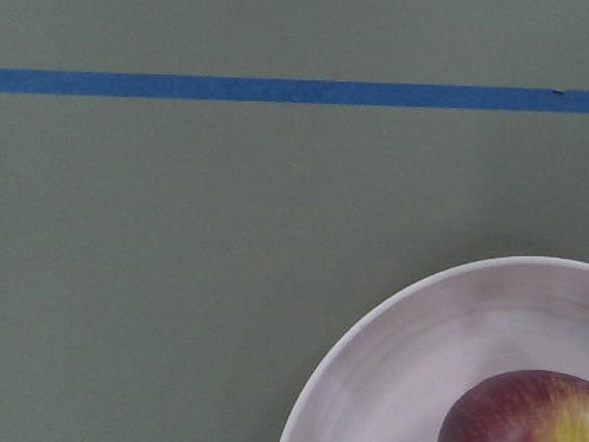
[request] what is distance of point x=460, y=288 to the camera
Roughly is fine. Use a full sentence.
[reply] The estimated depth of point x=460, y=288 from the camera is 25 centimeters.
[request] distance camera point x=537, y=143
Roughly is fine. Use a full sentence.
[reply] Point x=537, y=143 is at a depth of 27 centimeters.
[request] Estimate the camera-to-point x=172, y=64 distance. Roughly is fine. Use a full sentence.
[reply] Seen from the camera, point x=172, y=64 lies at a depth of 28 centimeters.
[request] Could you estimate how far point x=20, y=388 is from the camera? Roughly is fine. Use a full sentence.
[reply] Looking through the camera, point x=20, y=388 is about 27 centimeters away.
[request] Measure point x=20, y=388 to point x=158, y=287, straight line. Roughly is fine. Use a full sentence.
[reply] As the crow flies, point x=20, y=388 to point x=158, y=287 is 7 centimeters.
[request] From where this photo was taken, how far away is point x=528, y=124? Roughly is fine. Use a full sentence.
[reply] Measured from the camera, point x=528, y=124 is 27 centimeters away.
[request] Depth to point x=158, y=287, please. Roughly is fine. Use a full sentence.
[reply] Point x=158, y=287 has a depth from the camera of 27 centimeters.
